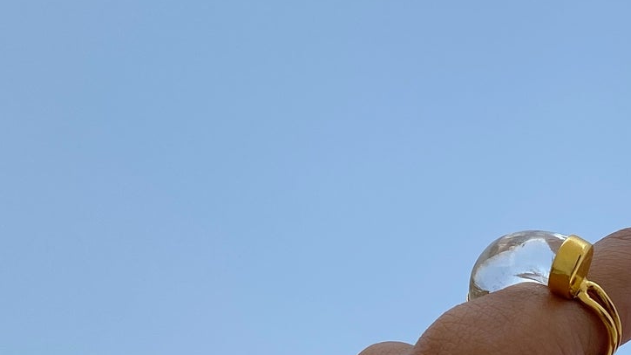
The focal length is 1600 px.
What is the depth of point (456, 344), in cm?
31.1
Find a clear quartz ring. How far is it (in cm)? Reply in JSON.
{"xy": [552, 273], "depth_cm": 32.4}
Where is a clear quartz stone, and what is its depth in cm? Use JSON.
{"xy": [514, 261], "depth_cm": 33.7}
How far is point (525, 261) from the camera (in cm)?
33.6
